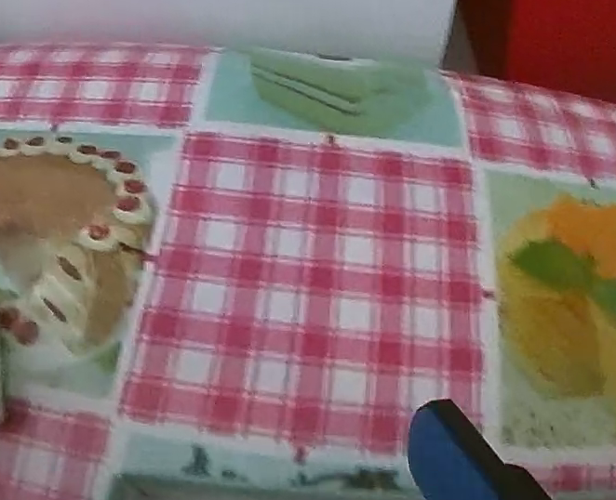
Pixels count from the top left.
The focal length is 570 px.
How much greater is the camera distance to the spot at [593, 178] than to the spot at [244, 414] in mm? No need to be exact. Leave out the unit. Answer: 62
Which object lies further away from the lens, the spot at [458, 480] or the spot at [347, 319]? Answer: spot at [347, 319]
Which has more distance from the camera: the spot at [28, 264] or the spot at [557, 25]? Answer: spot at [557, 25]
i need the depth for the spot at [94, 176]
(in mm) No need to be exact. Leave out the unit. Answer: 223
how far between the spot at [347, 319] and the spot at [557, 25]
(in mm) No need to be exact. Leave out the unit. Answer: 244
